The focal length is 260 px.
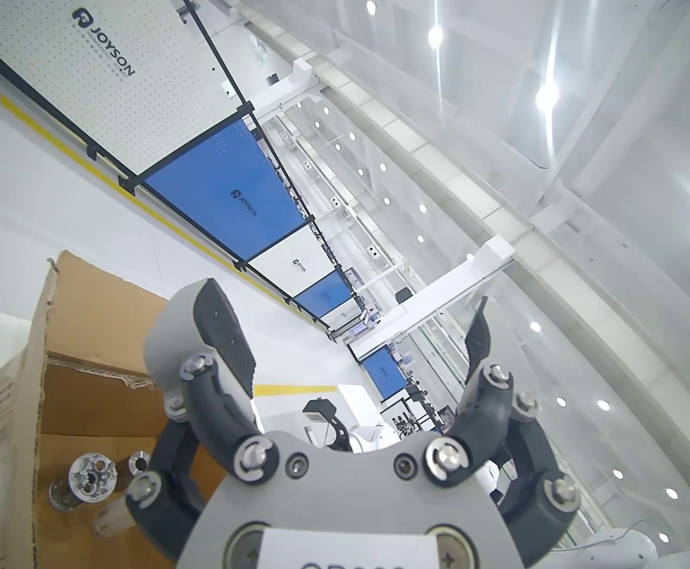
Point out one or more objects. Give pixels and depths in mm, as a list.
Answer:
- disc [91, 474]: 279 mm

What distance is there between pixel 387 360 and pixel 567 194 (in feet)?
19.975

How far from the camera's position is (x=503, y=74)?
497.0cm

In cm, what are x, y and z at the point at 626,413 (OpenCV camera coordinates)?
(675.3, 317.5, 568.6)

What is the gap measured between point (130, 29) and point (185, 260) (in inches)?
60.81

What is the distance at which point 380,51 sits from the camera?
710.1 cm

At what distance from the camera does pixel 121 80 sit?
146.9 cm

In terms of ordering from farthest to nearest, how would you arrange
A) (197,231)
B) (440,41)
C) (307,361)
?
1. (440,41)
2. (307,361)
3. (197,231)

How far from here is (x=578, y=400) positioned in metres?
6.671

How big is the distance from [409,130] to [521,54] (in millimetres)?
3554

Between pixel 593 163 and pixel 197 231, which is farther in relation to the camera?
pixel 593 163

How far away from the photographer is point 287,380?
107.12 inches

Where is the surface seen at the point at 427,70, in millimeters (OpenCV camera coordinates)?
(1916, -5481, 6323)

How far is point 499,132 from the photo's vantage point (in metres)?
5.818

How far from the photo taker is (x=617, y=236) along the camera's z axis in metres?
4.896

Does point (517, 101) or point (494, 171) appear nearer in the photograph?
point (517, 101)

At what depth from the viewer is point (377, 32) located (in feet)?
22.323

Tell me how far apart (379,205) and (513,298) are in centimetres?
541.8
